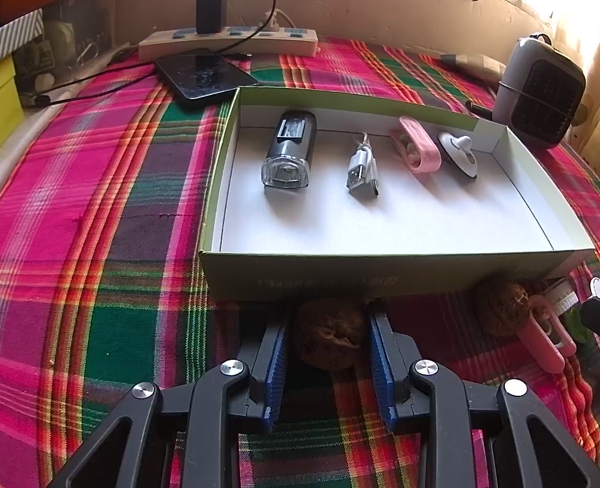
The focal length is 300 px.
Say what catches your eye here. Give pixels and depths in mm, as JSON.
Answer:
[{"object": "torch", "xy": [290, 152], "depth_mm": 166}, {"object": "open cardboard box", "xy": [401, 281], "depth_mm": 125}]

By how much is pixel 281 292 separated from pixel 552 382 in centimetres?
16.1

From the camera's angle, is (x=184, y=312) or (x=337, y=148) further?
(x=337, y=148)

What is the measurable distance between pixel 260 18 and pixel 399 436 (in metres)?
0.597

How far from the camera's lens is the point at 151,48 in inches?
12.25

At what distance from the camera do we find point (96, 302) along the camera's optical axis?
0.403 feet

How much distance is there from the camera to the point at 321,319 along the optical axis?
0.111 metres

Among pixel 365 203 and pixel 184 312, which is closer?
pixel 184 312

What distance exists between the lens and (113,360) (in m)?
0.109

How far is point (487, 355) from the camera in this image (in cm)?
12.4

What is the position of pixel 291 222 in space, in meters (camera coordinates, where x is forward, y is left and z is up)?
(0.163, 0.005, 0.012)

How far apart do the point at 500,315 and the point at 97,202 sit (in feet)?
0.787

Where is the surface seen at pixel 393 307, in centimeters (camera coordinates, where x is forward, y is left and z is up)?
(13.8, -4.5, -3.1)

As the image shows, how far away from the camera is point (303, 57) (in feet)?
1.120

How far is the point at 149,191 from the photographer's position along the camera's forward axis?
170mm

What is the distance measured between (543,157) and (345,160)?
0.290 metres

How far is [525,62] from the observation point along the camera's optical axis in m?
0.213

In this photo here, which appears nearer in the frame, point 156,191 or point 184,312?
point 184,312
